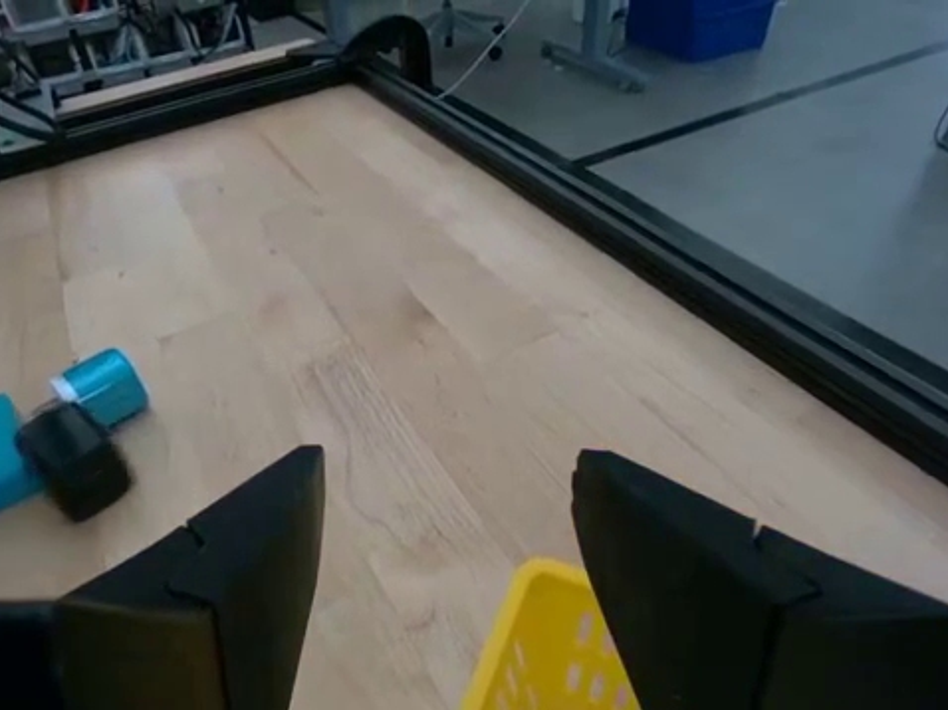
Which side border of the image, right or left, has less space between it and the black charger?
Left.

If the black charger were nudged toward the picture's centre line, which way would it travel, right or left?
Right.

